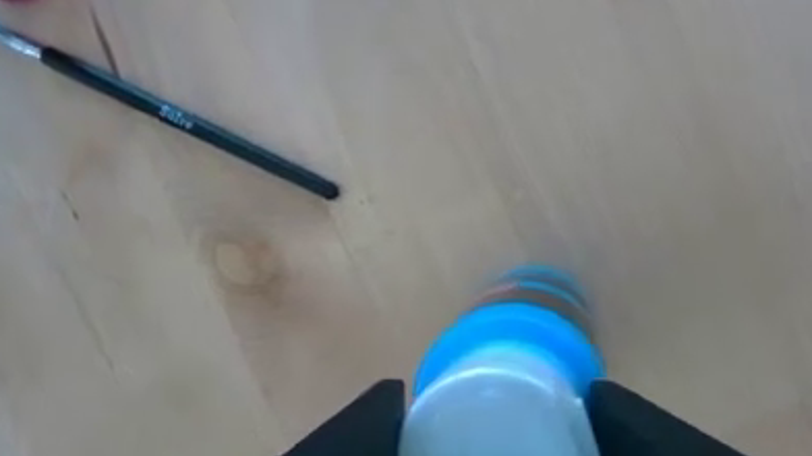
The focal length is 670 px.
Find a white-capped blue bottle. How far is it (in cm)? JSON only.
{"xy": [500, 452], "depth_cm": 8.8}
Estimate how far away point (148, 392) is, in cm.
21.6
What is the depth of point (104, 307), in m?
0.21
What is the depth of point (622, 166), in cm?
16.9
